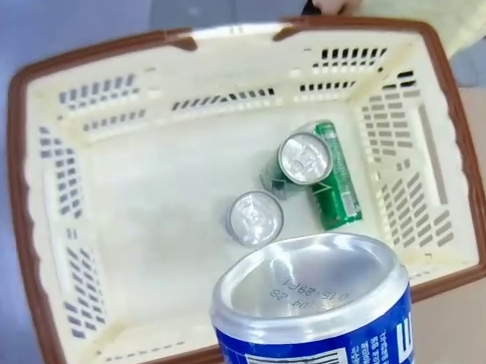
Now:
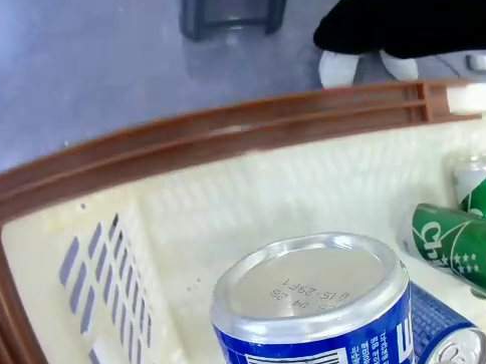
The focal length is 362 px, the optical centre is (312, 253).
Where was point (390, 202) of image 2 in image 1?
[249, 161]
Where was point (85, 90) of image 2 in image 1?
hidden
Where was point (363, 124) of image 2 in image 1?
[143, 44]
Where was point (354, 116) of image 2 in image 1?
[140, 42]
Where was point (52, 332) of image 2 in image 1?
[29, 133]
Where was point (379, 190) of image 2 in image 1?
[240, 153]
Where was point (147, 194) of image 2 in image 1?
[93, 153]
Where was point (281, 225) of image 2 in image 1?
[173, 174]
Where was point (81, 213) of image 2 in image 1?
[53, 123]
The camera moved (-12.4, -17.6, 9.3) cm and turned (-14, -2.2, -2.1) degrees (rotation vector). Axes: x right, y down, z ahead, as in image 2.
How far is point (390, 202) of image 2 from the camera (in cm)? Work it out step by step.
Match in image 1: (249, 161)
Lens distortion: small
With the camera's turn undone = (249, 161) rotated by (14, 2.2, 2.1) degrees = (263, 57)
Parallax in y = 57 - 202 = -145 px
Pixels from centre = 57 - 253 = -196 px
Depth = (focal length * move down - pixels from centre * move ahead) / parallax = (362 * (-17.6) - (-196) * 9.3) / (-145) = (-6371.2 - (-1822.8)) / (-145) = -4548.4 / (-145) = 31.4 cm
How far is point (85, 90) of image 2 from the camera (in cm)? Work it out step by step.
Match in image 1: hidden, so can't triangulate
Depth by eye ~ 89.8 cm
